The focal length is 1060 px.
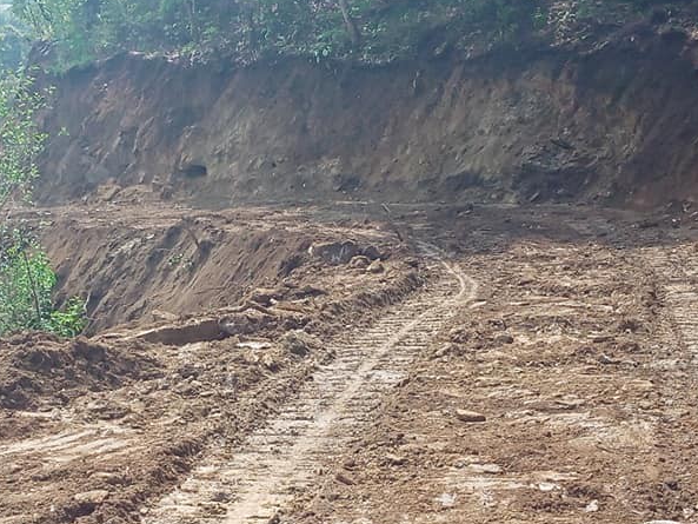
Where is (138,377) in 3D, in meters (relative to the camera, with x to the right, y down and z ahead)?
(-1.92, 1.05, 9.52)

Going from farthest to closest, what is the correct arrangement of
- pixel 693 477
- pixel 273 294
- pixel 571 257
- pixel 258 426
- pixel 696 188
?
pixel 696 188, pixel 571 257, pixel 273 294, pixel 258 426, pixel 693 477

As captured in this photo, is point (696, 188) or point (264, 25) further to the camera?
point (264, 25)

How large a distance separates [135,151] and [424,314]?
19382mm

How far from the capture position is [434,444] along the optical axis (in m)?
7.65

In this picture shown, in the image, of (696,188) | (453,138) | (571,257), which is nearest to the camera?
(571,257)

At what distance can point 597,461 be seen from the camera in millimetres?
7121

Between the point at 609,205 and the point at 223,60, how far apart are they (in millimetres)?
12913

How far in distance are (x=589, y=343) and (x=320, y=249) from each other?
703 centimetres

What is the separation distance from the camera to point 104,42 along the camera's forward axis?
3324cm

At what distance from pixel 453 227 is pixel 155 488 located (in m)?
12.5

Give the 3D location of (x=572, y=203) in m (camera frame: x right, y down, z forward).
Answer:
(4.19, -1.10, 20.65)

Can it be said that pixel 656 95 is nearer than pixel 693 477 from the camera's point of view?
No

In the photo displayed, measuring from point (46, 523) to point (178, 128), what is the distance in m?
23.8

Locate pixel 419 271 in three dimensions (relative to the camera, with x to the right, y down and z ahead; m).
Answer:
(0.95, 0.13, 14.72)

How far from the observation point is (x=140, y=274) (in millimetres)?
20996

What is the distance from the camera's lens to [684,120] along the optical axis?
20.6 m

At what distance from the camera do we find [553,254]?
15.7m

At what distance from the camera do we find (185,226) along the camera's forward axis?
21.7 metres

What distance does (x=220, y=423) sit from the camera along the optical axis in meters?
8.11

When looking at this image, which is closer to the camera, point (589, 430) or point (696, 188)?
point (589, 430)

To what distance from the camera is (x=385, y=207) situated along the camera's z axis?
2211 centimetres

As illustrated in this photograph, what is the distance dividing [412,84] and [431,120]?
1.32 meters
